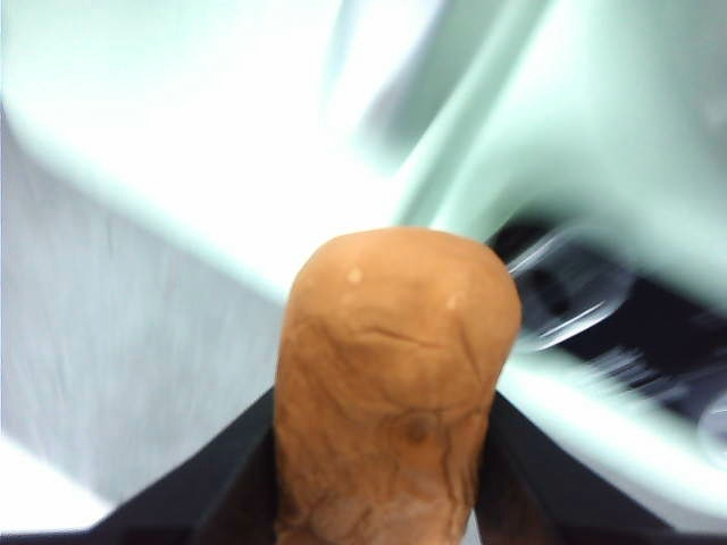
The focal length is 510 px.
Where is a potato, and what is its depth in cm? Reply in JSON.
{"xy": [392, 386], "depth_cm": 8.9}
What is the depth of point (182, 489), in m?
0.076
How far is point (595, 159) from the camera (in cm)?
17.2
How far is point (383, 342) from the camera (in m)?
0.089
